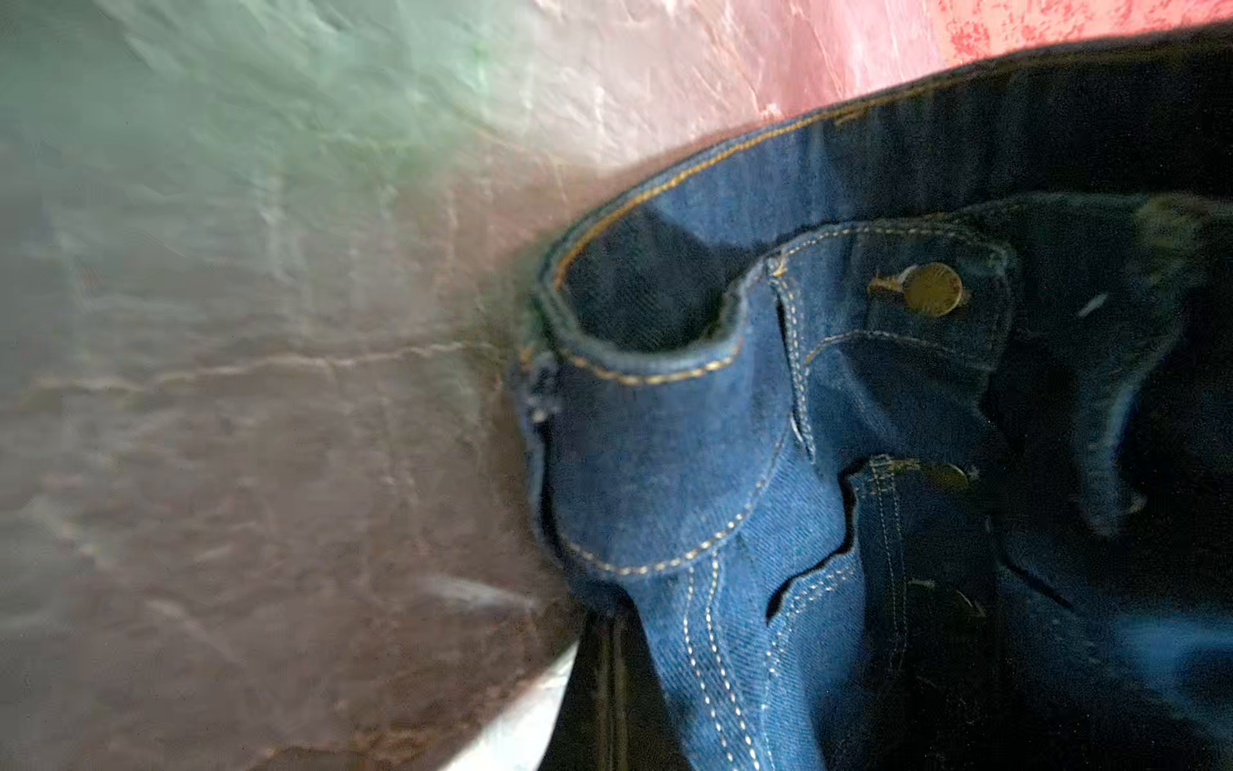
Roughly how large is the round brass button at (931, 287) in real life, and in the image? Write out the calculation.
Physical span: about 1.4 cm
Edge pixels: (921, 267), (945, 314)
Span in the image = sqrt((945 - 921)^2 + (314 - 267)^2) = 53 px
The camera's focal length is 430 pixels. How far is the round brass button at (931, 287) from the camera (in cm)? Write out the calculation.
Distance = focal length * physical span / span in the image = 430 * 1.4 / 53 = 11.4 cm
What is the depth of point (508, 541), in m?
0.085
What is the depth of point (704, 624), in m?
0.099
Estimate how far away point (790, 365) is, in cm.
11.4
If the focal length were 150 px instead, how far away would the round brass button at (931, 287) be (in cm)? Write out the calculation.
Distance = focal length * physical span / span in the image = 150 * 1.4 / 53 = 4.0 cm
